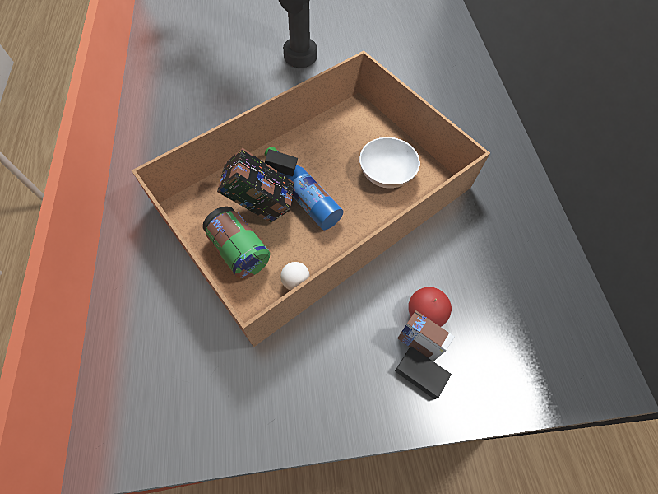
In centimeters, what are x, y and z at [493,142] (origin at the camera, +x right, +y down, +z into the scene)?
(40.9, -25.9, 100.2)

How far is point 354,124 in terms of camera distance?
39.96 inches

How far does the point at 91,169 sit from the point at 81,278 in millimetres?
241

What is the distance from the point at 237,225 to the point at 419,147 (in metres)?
0.492

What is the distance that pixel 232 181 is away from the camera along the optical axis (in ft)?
2.469

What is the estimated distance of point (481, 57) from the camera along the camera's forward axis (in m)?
1.153

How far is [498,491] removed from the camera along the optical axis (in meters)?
1.439

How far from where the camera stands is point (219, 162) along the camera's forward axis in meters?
0.920

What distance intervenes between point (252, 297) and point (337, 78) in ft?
1.850

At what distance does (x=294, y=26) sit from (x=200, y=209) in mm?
536

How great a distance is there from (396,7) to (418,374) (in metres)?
1.111

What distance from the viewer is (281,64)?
1.117 metres

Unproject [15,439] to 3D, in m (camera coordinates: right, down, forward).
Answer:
(-0.430, 0.263, 0.551)

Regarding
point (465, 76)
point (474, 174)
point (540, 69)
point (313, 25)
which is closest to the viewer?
point (474, 174)

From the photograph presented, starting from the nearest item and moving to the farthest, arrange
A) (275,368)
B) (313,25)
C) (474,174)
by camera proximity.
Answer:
(275,368) → (474,174) → (313,25)

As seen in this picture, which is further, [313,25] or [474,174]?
[313,25]

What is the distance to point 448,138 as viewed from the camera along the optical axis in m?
0.895

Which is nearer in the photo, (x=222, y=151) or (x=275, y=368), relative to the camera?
(x=275, y=368)

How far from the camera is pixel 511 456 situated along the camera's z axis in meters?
1.492

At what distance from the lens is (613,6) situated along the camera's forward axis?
0.724 meters

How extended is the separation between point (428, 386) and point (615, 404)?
0.341m

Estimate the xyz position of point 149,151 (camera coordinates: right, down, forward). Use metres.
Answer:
(-0.429, -0.227, 0.961)
